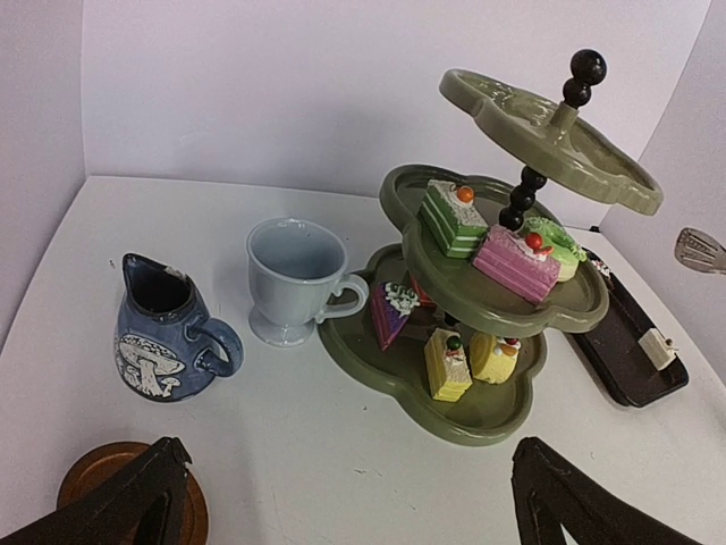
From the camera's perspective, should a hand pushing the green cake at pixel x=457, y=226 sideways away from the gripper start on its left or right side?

left

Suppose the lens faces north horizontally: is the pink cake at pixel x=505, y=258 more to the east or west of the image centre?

east

